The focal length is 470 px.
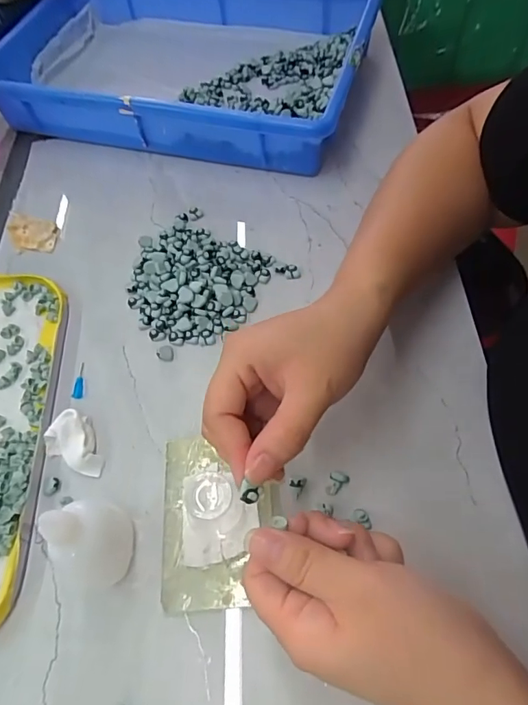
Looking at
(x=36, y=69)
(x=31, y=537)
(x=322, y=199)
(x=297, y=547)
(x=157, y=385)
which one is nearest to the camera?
(x=297, y=547)

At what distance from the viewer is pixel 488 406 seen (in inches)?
12.56

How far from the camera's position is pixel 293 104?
45.7cm

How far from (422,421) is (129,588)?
0.21m

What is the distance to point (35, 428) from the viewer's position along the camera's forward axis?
331mm

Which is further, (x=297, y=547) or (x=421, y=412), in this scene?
(x=421, y=412)

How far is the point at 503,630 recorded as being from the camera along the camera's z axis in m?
0.26

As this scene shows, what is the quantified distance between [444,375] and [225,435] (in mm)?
181

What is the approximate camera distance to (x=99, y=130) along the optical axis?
0.47 metres

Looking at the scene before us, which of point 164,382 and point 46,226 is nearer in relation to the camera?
point 164,382

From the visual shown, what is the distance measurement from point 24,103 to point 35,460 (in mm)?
353

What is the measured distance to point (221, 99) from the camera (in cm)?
50.7

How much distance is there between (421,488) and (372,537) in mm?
80

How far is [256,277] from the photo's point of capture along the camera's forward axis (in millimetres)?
386

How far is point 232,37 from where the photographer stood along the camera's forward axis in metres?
0.56

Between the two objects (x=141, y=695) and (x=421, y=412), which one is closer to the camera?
(x=141, y=695)

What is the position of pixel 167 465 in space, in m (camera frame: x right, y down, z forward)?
(-0.065, 0.076, 0.313)

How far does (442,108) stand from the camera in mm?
911

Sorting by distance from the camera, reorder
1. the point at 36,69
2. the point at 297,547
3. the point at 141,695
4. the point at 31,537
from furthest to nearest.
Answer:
the point at 36,69 → the point at 31,537 → the point at 141,695 → the point at 297,547

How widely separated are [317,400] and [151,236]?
0.857 feet

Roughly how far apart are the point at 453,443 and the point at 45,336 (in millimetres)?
314

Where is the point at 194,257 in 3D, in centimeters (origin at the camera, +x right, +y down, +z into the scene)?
(-5.8, -7.8, 39.1)

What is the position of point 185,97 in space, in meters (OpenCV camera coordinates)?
(-0.084, -0.271, 0.503)
